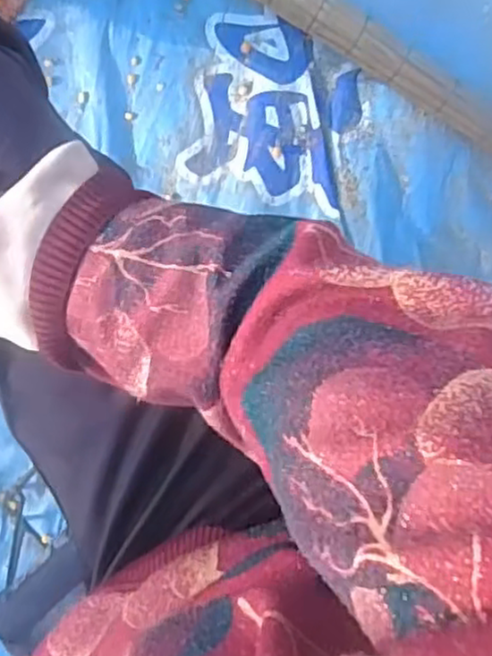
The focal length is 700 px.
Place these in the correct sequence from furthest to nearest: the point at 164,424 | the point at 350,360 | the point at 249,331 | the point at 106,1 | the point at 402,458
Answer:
1. the point at 106,1
2. the point at 164,424
3. the point at 249,331
4. the point at 350,360
5. the point at 402,458

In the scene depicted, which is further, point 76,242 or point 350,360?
point 76,242

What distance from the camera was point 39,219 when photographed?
28.2cm

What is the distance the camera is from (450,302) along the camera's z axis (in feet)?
0.818

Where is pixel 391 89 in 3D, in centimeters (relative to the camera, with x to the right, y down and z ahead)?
(14.1, -23.5, 68.0)

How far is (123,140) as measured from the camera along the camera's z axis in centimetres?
66.6

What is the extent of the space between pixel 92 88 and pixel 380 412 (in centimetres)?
54.2

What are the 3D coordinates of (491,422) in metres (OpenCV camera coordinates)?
(0.064, 0.024, 0.197)

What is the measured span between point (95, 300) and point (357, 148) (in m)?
0.473

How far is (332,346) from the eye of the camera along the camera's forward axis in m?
0.237

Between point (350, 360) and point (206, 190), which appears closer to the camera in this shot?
point (350, 360)

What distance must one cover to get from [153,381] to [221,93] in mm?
451

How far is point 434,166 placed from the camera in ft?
2.307

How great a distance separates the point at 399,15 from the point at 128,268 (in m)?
0.513

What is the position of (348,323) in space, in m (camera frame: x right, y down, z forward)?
(0.034, -0.003, 0.241)

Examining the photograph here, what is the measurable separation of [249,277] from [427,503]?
10.9 cm

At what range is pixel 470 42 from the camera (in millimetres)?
673

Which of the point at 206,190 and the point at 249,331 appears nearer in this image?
the point at 249,331

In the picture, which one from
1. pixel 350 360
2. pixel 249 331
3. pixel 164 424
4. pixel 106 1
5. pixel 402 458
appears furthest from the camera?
pixel 106 1

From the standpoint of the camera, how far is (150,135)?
671mm

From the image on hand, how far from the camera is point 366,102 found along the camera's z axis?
2.242ft

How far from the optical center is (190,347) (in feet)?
0.922

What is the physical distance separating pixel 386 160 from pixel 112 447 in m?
0.453
